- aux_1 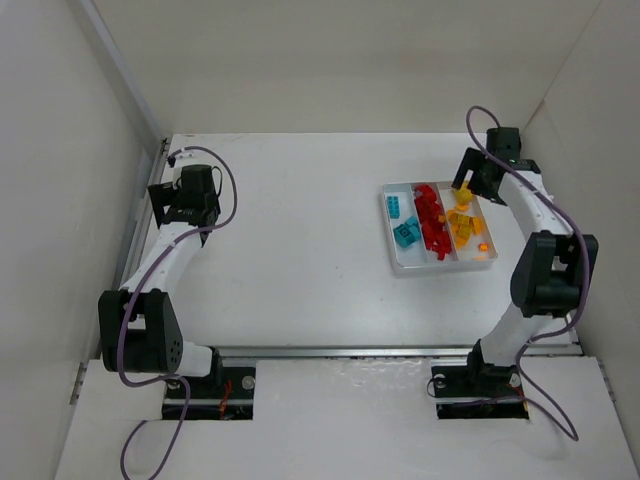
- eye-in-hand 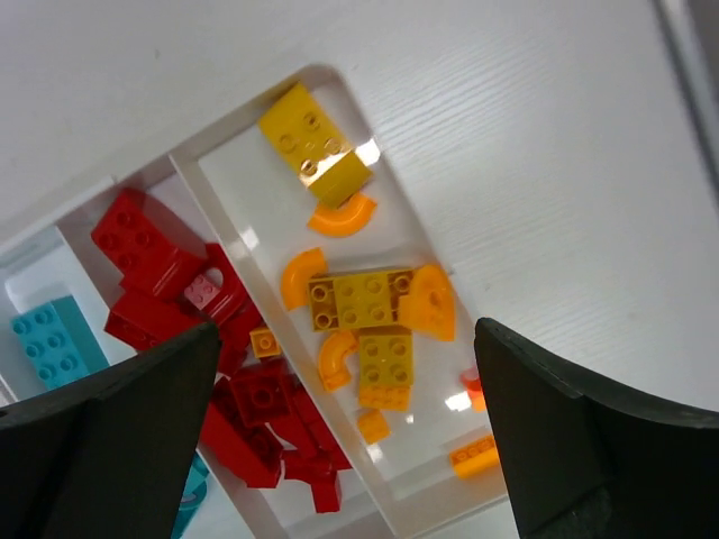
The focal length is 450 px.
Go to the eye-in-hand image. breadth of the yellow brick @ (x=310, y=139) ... 31 mm
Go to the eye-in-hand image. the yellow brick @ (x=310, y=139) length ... 63 mm
